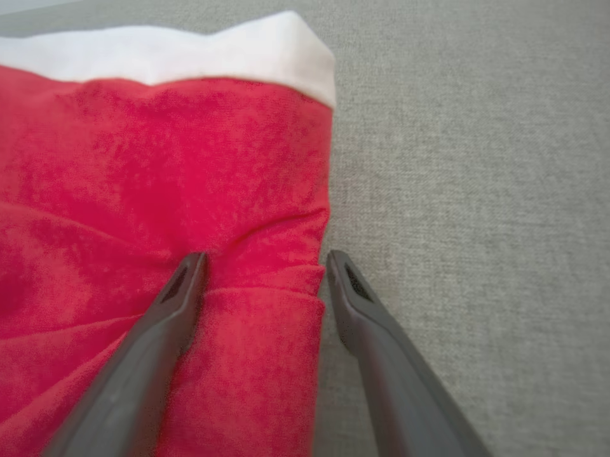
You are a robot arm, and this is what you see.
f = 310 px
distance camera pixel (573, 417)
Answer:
Approximately 81mm.
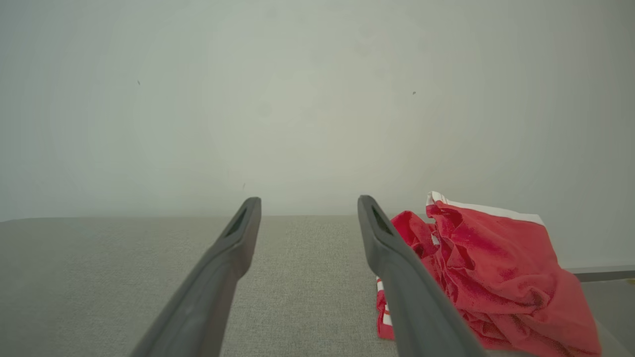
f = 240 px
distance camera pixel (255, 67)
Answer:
Approximately 479mm.
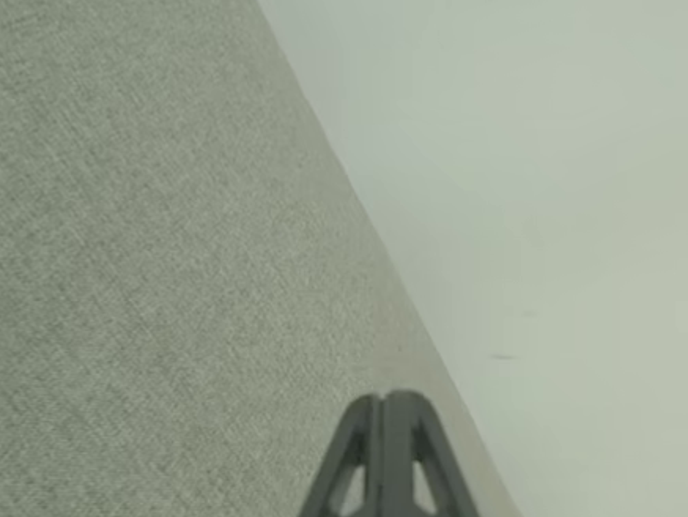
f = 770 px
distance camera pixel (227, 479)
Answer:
Approximately 245mm.
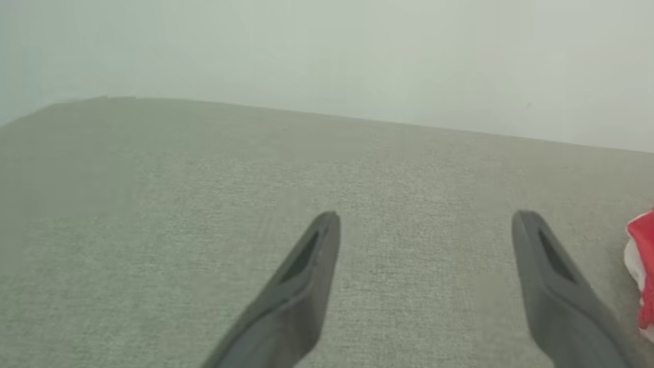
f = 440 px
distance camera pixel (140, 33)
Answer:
Approximately 649mm.
